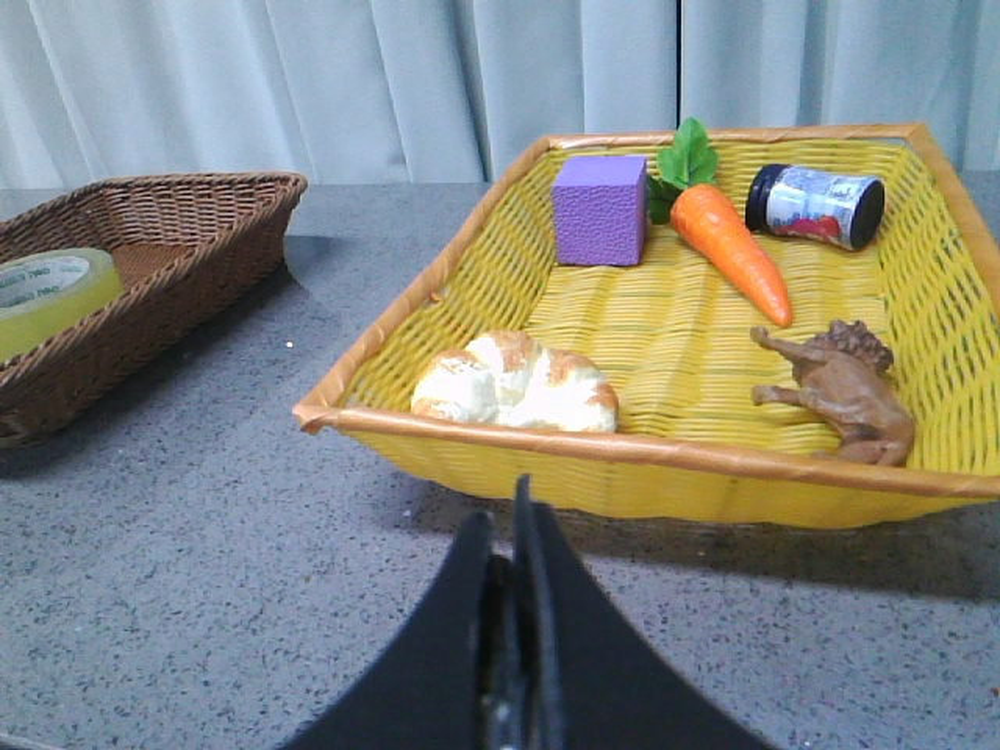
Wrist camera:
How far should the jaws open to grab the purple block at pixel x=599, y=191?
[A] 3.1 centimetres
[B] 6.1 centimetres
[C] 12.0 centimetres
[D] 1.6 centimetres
[B]
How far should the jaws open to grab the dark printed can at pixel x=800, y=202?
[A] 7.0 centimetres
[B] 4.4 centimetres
[B]
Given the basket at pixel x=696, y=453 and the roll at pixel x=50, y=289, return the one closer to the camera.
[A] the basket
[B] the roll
[A]
